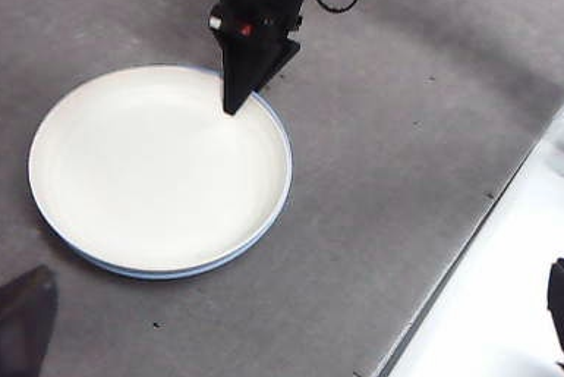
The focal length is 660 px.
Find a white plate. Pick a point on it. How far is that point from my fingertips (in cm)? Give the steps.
Where the fingertips would meet: at (311, 281), depth ~ 12.3 cm
White plate: at (158, 185), depth ~ 58.0 cm
Ahead = object depth - fingertip depth = 58.0 - 12.3 = 45.7 cm
Right of the fingertips ~ -12.9 cm
Down from the fingertips ~ 2.7 cm
Distance = sqrt(ahead**2 + right**2 + down**2) = sqrt(45.7**2 + (-12.9)**2 + 2.7**2) = 47.6 cm
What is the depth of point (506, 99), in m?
0.713
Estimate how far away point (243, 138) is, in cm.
62.3
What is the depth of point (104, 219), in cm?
55.3
